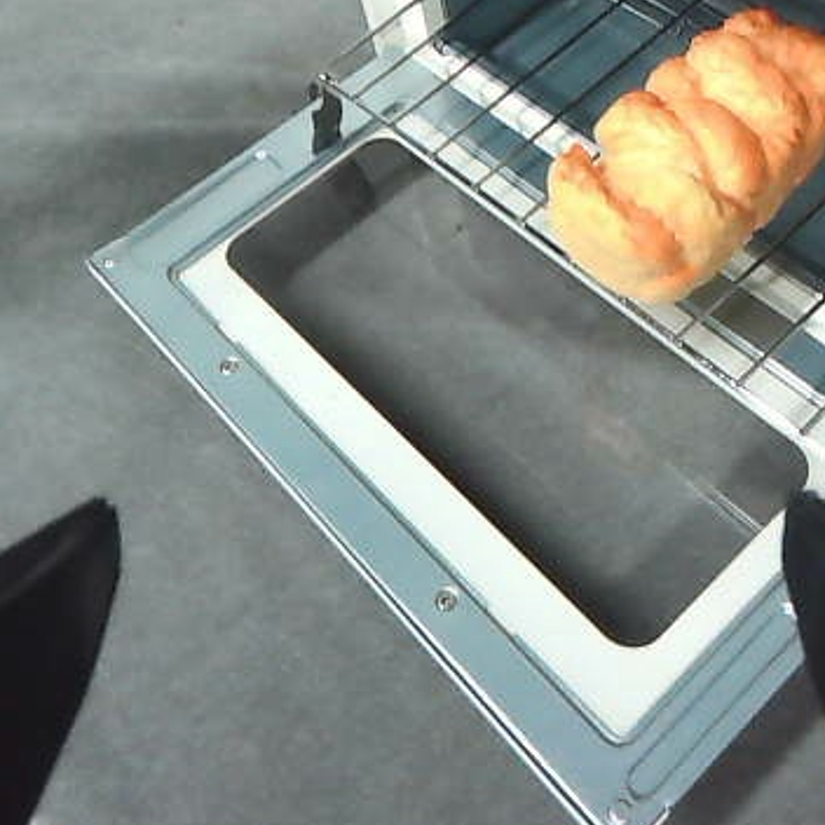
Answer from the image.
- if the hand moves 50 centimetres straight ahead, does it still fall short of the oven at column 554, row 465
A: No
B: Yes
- A
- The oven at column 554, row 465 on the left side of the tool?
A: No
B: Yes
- A
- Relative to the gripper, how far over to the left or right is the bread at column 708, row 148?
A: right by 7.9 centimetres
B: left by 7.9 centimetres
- A
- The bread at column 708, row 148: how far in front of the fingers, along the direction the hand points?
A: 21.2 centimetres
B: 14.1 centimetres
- A
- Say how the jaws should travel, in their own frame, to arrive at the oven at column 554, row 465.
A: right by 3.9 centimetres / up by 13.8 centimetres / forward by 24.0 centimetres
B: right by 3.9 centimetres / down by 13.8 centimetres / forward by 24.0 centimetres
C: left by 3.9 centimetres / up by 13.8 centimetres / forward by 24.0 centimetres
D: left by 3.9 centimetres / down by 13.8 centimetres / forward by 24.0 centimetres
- B
